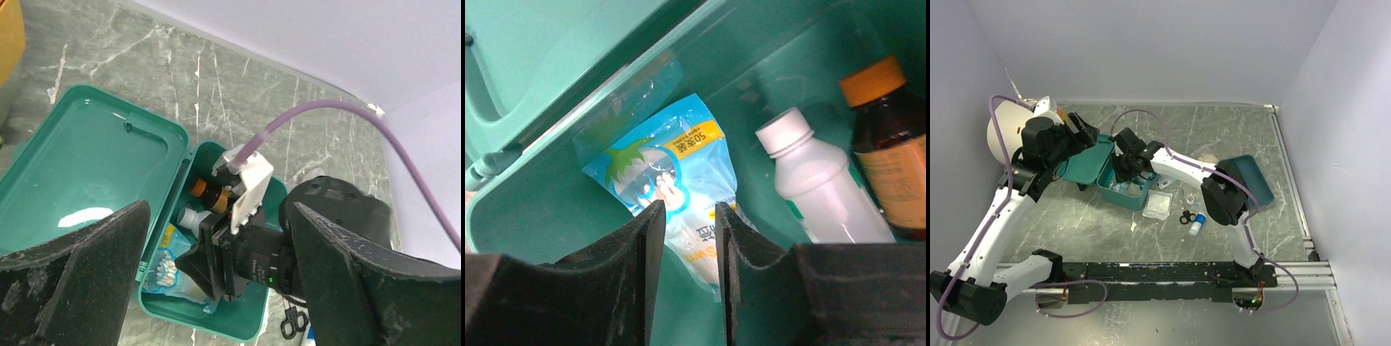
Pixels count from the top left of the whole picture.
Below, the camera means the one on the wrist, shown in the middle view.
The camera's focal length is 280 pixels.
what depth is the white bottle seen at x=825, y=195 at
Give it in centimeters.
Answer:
15.6 centimeters
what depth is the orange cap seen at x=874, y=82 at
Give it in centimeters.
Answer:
14.2 centimeters
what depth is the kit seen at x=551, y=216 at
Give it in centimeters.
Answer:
15.7 centimeters
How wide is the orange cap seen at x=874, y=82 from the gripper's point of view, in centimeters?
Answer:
1.6 centimeters
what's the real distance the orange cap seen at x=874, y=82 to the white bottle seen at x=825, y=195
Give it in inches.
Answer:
2.5 inches
